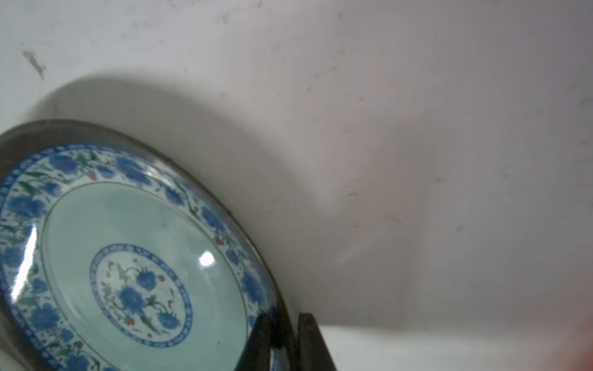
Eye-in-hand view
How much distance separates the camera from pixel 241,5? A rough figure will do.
About 70 millimeters.
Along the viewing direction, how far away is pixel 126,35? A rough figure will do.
About 77 millimeters.
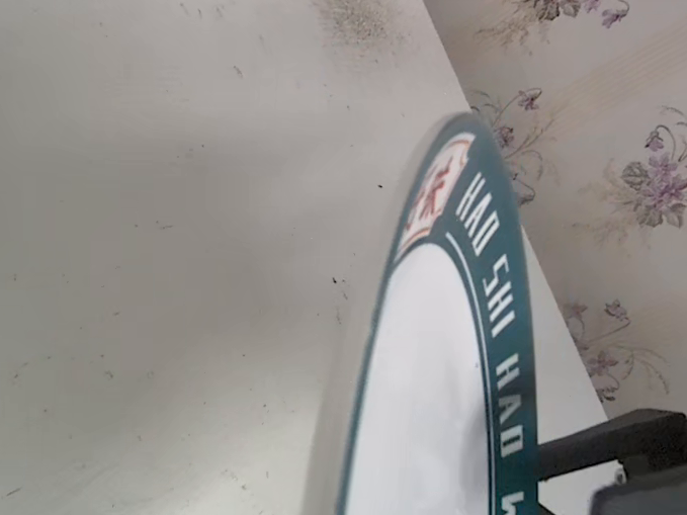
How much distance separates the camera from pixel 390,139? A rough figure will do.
About 523 millimeters.
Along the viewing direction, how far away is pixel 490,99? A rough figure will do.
About 728 millimeters.
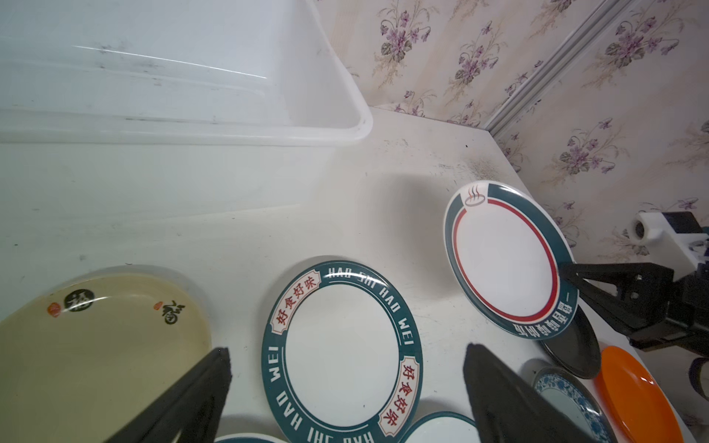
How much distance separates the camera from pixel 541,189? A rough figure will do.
About 689 millimeters.
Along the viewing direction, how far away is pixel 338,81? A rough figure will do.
About 285 millimeters.
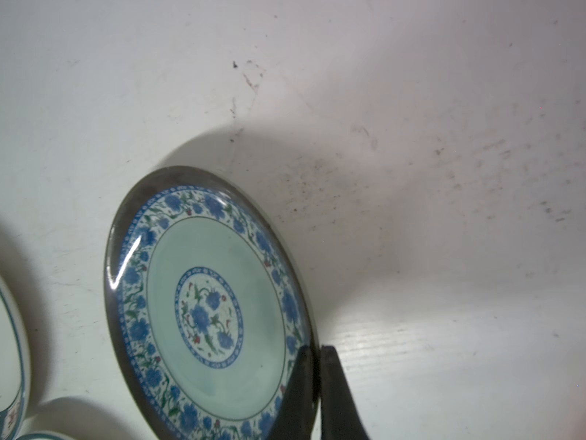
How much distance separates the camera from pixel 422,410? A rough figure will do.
About 119 millimeters.
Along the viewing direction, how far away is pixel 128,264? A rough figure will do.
About 162 millimeters.
